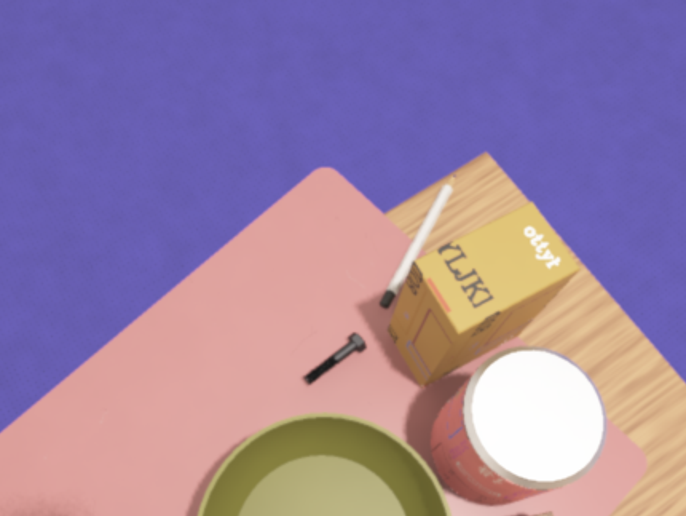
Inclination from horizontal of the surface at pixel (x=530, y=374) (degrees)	0 degrees
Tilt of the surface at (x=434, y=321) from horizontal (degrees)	90 degrees
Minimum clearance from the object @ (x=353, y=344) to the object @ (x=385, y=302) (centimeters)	3 centimetres
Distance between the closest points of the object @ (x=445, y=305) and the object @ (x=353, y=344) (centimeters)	2 centimetres
